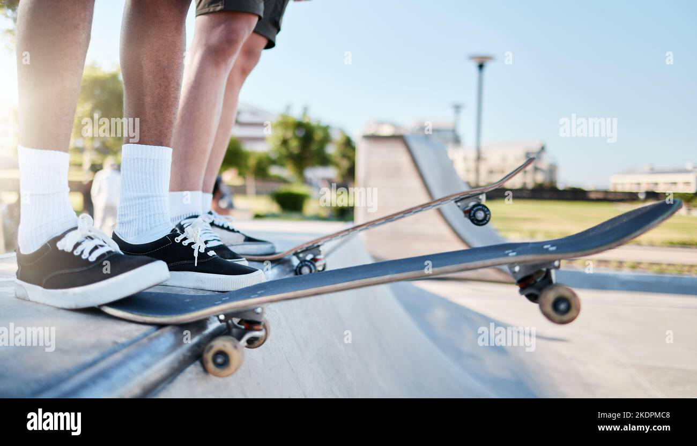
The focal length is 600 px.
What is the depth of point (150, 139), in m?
0.972
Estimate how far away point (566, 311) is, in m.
0.778
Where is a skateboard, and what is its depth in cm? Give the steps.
Pixel: (393, 270)
Endpoints: (109, 312), (677, 208)
Size in the image = √((677 - 109)² + (312 - 208)²) = 577 px
Actual size ≈ 75.8 cm
Depth = focal length · actual size / size in the image = 600 · 75.8 / 577 = 78.8 cm
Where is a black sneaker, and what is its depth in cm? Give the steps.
Pixel: (84, 269)
Endpoints: (17, 272), (167, 268)
Size in the image = √((167 - 17)² + (272 - 268)²) = 150 px
Actual size ≈ 20.9 cm
Depth = focal length · actual size / size in the image = 600 · 20.9 / 150 = 83.6 cm
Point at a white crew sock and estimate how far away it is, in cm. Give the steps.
Pixel: (42, 197)
Endpoints: (37, 248), (44, 150)
Size in the image = √((44 - 37)² + (248 - 150)²) = 98 px
Actual size ≈ 14.4 cm
Depth = focal length · actual size / size in the image = 600 · 14.4 / 98 = 88.2 cm
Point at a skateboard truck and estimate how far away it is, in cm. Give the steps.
Pixel: (546, 290)
Endpoints: (513, 264), (575, 318)
Size in the image = √((575 - 513)² + (318 - 264)²) = 82 px
Actual size ≈ 10.9 cm
Depth = focal length · actual size / size in the image = 600 · 10.9 / 82 = 79.8 cm
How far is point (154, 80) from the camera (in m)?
0.943
